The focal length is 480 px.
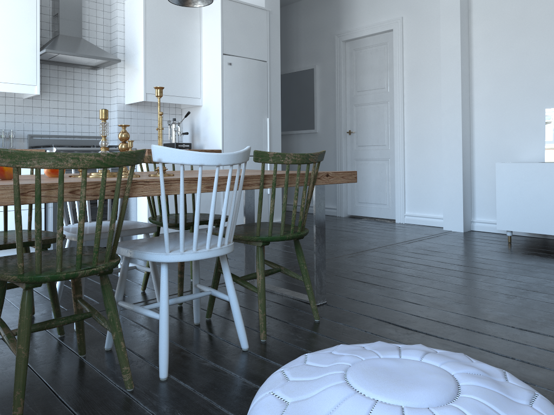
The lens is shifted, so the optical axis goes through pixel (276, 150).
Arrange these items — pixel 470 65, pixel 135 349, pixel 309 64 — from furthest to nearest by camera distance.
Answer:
pixel 309 64 > pixel 470 65 > pixel 135 349

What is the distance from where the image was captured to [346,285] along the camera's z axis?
9.70 feet

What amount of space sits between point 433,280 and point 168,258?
76.9 inches

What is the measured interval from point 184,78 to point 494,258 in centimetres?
319

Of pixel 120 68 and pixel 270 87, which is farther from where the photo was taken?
pixel 270 87

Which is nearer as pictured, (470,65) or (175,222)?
(175,222)

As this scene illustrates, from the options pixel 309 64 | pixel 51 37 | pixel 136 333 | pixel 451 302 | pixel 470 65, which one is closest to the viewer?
pixel 136 333

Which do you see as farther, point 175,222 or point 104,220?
point 104,220

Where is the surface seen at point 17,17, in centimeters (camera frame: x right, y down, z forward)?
(-208, -107, 381)

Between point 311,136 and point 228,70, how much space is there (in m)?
2.43

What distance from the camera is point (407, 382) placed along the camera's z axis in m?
0.85

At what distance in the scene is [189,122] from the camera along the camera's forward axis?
5.01 m

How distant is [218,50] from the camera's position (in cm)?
464

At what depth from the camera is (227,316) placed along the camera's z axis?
2.37 metres

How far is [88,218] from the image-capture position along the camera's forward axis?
2655mm

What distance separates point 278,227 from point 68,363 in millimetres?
1068

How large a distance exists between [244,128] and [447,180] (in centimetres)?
223

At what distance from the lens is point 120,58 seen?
15.2 ft

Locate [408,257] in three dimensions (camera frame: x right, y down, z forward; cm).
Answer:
(103, 84, 375)

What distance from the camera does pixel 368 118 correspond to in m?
6.14

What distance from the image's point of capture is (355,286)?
9.61 ft

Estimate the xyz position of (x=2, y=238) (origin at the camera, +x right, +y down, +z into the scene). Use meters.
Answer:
(-1.23, 0.39, 2.14)

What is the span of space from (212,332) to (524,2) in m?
4.39
